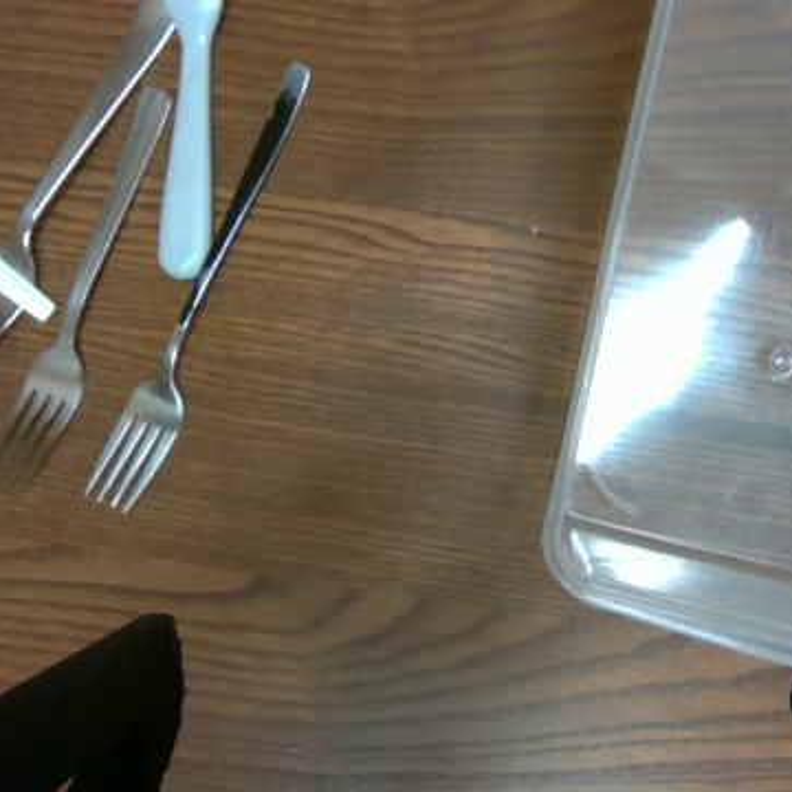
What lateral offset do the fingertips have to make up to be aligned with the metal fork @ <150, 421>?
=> About 14.4 cm left.
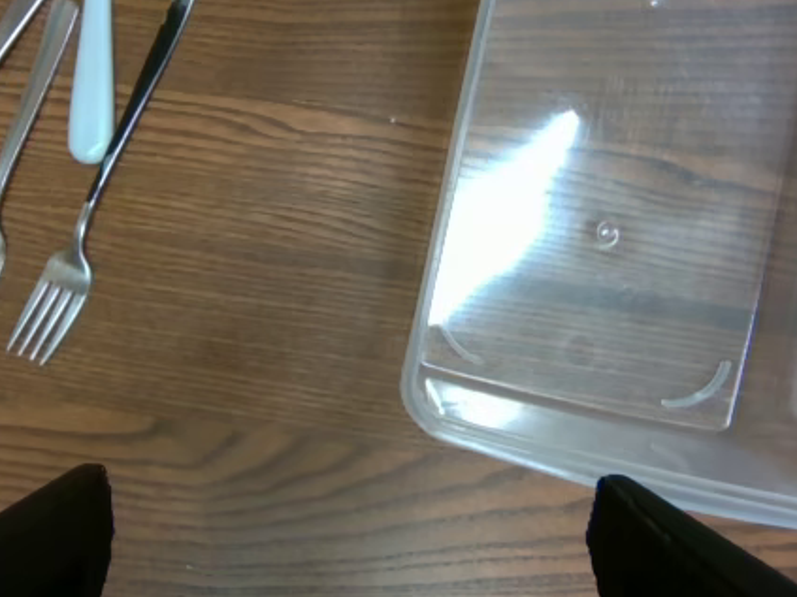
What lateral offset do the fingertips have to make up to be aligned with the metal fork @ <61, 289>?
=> About 14.4 cm left.
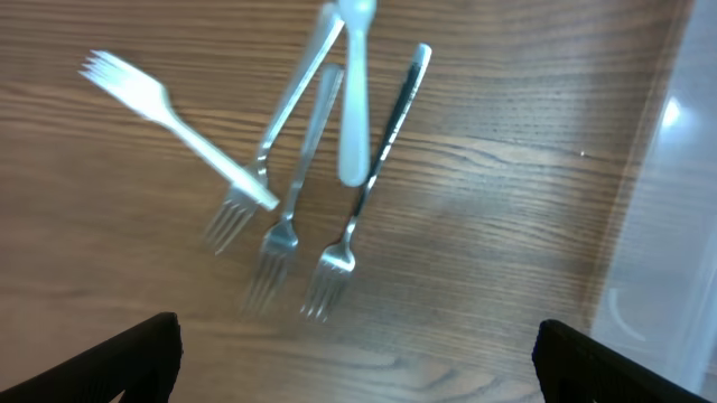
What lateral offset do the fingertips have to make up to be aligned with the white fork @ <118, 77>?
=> About 18.8 cm left.
